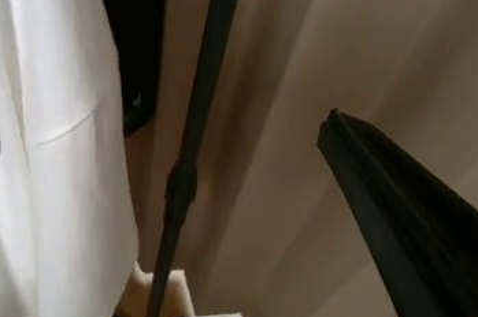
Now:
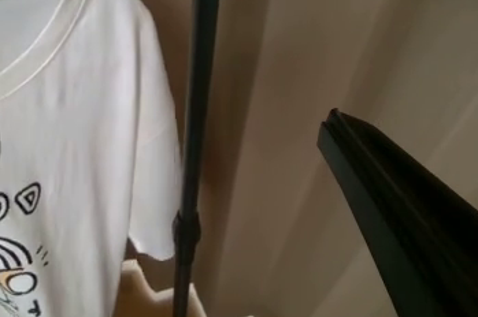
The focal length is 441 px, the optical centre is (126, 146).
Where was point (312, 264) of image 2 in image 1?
[314, 268]
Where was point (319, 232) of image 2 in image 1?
[329, 234]
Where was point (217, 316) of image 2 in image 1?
[203, 307]
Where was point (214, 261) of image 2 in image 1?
[212, 247]
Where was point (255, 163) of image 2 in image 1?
[275, 143]
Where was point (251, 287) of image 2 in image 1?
[245, 282]
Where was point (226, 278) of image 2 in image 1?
[221, 267]
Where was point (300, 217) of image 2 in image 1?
[311, 213]
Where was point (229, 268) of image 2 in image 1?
[226, 257]
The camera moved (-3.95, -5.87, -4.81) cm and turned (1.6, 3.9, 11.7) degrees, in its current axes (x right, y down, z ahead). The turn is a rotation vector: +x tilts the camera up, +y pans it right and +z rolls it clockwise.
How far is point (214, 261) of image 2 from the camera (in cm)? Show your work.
In image 1: (212, 247)
Lens distortion: small
Without the rotation = (212, 247) rotated by (-1.6, -3.9, -11.7) degrees = (202, 242)
Parallax in y = 242 − 261 = -19 px
Pixels from centre = 242 − 146 = 96 px
Depth = (focal length × move down − pixels from centre × move ahead) / parallax = (441 × (-5.87) − 96 × (-4.81)) / (-19) = (-2588.67 − (-461.76)) / (-19) = -2126.91 / (-19) = 111.9 cm
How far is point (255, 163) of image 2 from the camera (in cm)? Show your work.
In image 1: (275, 143)
Lens distortion: small
Without the rotation = (275, 143) rotated by (-1.6, -3.9, -11.7) degrees = (240, 129)
Parallax in y = 129 − 163 = -34 px
Pixels from centre = 129 − 146 = -17 px
Depth = (focal length × move down − pixels from centre × move ahead) / parallax = (441 × (-5.87) − (-17) × (-4.81)) / (-34) = (-2588.67 − 81.77) / (-34) = -2670.44 / (-34) = 78.5 cm
